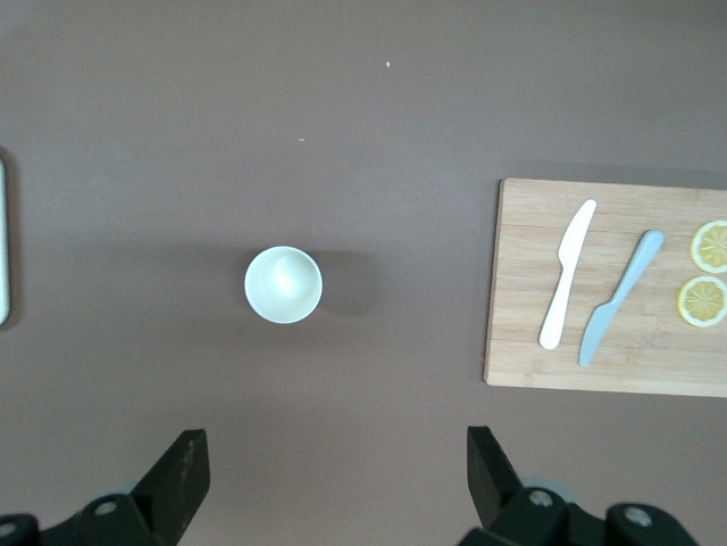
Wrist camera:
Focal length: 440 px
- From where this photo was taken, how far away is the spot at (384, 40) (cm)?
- 48.5 cm
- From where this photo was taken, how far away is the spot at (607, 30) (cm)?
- 48.2 cm
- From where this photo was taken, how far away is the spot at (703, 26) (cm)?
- 48.2 cm
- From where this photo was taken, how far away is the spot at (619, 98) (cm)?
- 48.9 cm
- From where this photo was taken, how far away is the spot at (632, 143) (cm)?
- 49.4 cm
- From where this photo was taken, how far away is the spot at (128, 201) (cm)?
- 50.5 cm
